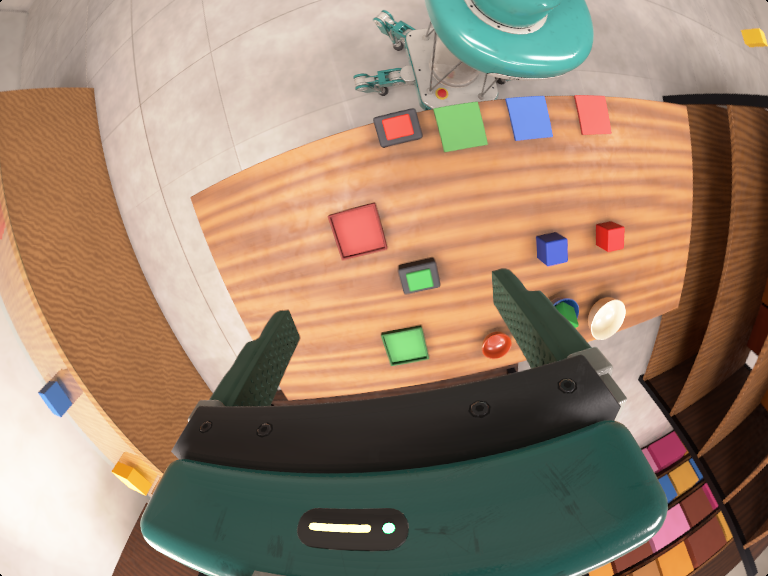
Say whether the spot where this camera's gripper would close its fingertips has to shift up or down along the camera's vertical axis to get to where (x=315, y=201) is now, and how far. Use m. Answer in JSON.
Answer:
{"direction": "up", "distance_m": 0.187}

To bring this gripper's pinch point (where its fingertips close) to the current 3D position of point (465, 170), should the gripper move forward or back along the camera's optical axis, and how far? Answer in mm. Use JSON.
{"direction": "forward", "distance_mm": 368}

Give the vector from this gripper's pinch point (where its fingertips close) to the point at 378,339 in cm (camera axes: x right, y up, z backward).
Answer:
(-1.7, -11.6, -54.7)

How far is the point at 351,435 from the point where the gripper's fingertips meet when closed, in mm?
99

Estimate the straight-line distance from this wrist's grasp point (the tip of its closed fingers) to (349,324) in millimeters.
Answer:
545

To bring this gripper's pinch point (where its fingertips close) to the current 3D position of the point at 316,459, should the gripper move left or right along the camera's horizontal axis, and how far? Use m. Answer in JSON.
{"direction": "left", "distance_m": 0.017}

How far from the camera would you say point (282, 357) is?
0.445 feet

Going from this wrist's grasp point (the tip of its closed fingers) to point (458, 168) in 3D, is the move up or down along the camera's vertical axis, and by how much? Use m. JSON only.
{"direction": "up", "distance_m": 0.244}

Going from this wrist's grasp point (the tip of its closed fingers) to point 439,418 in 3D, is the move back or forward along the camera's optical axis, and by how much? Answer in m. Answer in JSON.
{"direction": "back", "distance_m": 0.097}

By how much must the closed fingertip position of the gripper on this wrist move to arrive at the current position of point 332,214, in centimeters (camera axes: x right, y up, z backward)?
(-10.6, 15.7, -40.7)

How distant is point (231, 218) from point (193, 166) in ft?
3.568

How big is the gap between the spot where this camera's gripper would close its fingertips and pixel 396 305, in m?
0.505

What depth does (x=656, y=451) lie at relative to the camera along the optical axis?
204.9cm

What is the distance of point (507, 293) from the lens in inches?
4.72

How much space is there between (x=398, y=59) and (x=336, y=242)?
3.411ft

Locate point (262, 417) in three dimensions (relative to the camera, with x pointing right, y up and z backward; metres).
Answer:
(-0.031, -0.033, -0.065)

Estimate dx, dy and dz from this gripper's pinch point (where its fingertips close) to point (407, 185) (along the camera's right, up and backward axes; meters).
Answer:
(0.043, 0.211, -0.388)

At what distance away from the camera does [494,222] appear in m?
0.561

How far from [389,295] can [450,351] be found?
0.221 m

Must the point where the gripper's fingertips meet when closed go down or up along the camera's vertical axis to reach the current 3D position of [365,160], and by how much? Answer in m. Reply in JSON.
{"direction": "up", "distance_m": 0.258}
